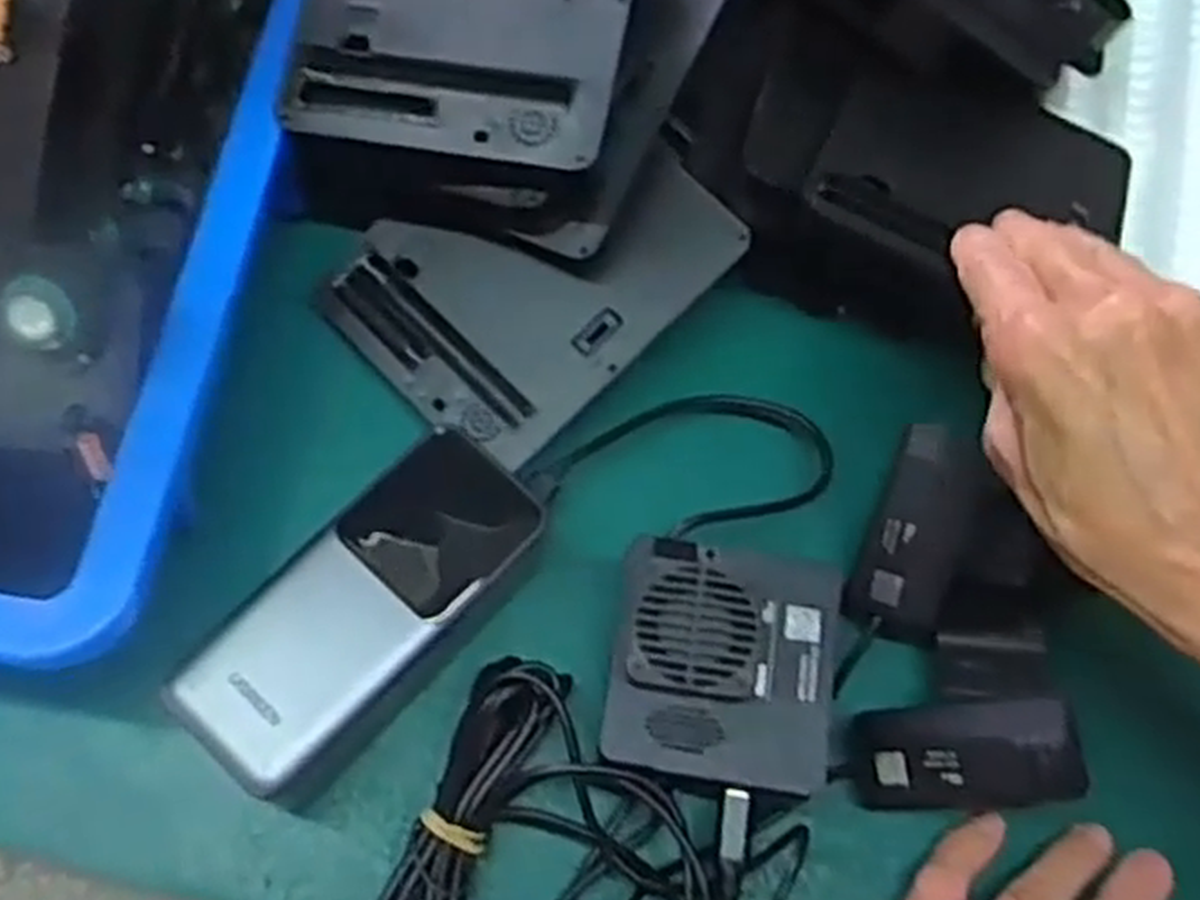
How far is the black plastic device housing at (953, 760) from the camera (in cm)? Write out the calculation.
Edges: (847, 760), (1081, 749)
Physical size ≈ 7.6 cm
Size in the image = √((1081 - 847)² + (760 - 749)²) = 234 px
Focal length ≈ 1140 px
Distance from the camera = focal length · physical size / size in the image = 1140 · 7.6 / 234 = 37.0 cm
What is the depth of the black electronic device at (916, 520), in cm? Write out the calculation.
Edges: (958, 438), (880, 630)
Physical size ≈ 7.1 cm
Size in the image = √((958 - 880)² + (630 - 438)²) = 207 px
Distance from the camera = focal length · physical size / size in the image = 1140 · 7.1 / 207 = 39.1 cm
